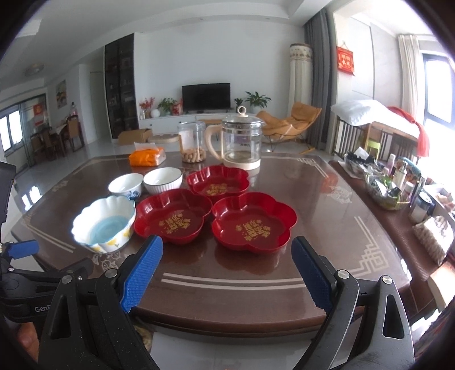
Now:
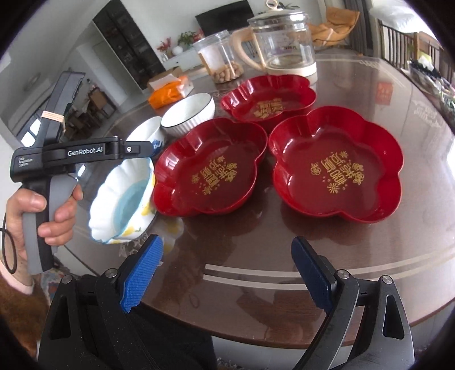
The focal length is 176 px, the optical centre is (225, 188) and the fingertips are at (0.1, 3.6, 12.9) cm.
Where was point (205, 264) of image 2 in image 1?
[163, 272]
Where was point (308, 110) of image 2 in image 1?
[241, 193]
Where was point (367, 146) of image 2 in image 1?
[276, 217]
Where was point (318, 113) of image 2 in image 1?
[246, 196]
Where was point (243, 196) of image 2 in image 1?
[193, 233]
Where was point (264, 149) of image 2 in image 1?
[209, 212]
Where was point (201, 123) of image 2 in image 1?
[171, 189]
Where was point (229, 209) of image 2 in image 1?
[184, 240]
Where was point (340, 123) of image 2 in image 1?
[260, 203]
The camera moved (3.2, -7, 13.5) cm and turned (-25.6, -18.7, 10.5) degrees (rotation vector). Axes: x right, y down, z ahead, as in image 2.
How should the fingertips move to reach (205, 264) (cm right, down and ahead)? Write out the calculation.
Same point in image 1: (163, 272)
Lens distortion: too large to triangulate
Estimated depth ~ 19.5 cm
Right of the camera ~ -2.4 cm
Down from the camera ~ 9.1 cm
Offset = (right, down, depth) - fingertips = (-2.4, 9.1, 19.5) - (0.1, 3.6, 12.9) = (-2.5, 5.5, 6.6) cm
Between the fingers? no
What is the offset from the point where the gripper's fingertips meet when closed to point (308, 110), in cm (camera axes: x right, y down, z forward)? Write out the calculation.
Same point in image 1: (241, 193)
Lens distortion: too large to triangulate
Estimated depth ~ 22.3 cm
Right of the camera ~ 12.5 cm
Down from the camera ~ -11.6 cm
Offset = (right, down, depth) - fingertips = (12.5, -11.6, 22.3) - (0.1, 3.6, 12.9) = (12.4, -15.2, 9.4) cm
Between the fingers? no
